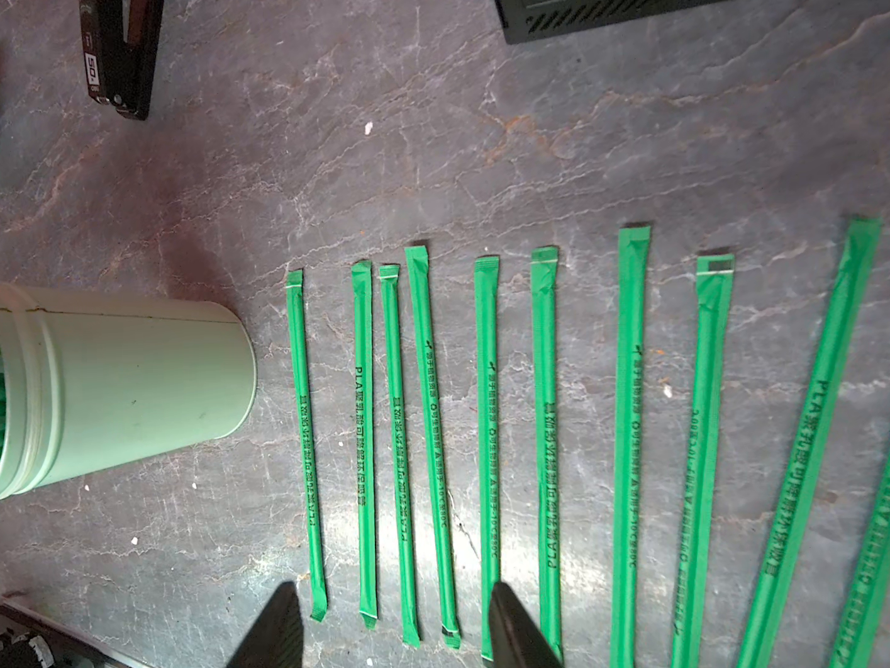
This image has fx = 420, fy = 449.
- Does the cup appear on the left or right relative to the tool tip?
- Left
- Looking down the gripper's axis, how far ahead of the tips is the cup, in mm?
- Roughly 154 mm
